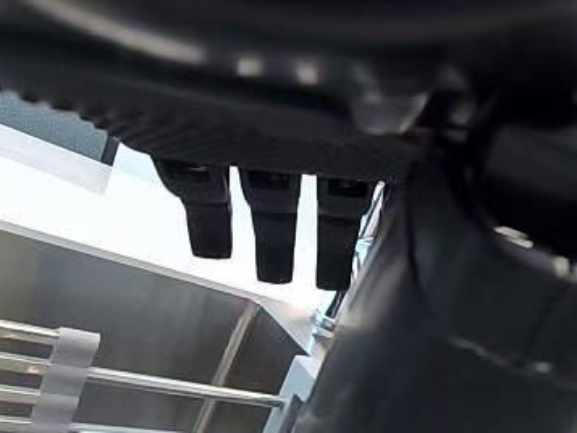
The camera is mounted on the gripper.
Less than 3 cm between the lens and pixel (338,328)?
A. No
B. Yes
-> A.
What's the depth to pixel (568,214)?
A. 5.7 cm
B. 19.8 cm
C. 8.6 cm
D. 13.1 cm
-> A.
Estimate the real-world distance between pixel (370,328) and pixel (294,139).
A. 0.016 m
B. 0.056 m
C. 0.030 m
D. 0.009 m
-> C.
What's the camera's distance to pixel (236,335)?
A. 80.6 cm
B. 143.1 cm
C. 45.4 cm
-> C.
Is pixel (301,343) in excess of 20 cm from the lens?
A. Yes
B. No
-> A.
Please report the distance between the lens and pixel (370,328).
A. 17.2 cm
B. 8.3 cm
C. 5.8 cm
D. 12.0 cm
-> C.
